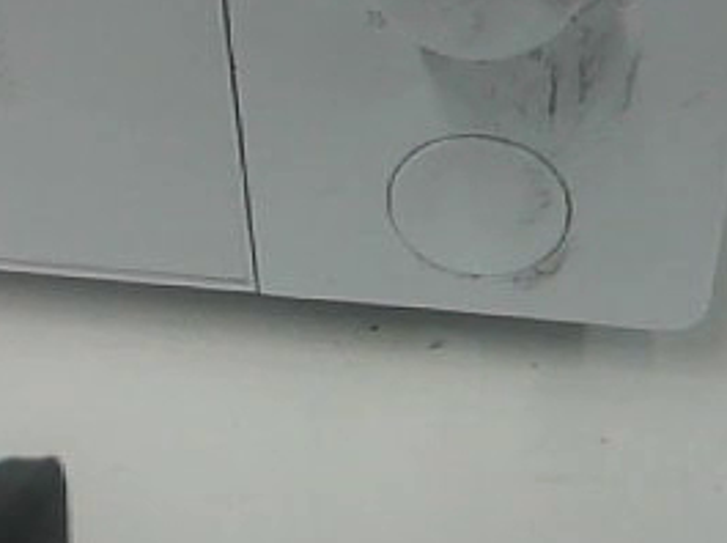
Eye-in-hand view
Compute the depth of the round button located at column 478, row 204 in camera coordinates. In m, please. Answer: 0.264 metres
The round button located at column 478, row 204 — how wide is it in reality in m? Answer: 0.035 metres
